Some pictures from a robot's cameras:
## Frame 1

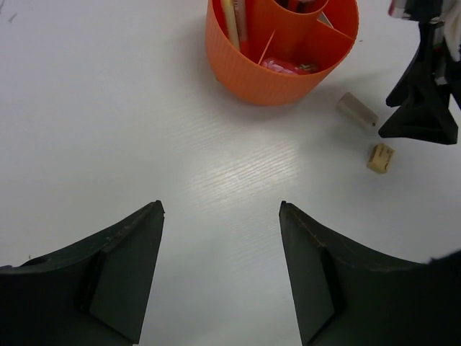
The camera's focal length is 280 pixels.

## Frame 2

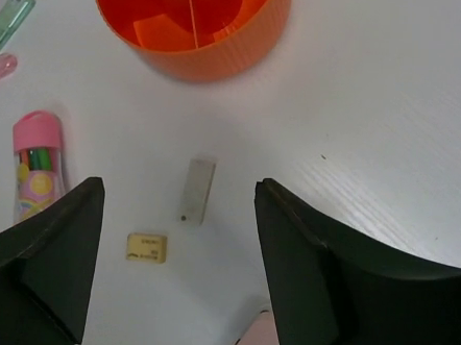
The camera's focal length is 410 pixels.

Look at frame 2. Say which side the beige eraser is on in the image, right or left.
left
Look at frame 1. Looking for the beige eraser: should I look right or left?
right
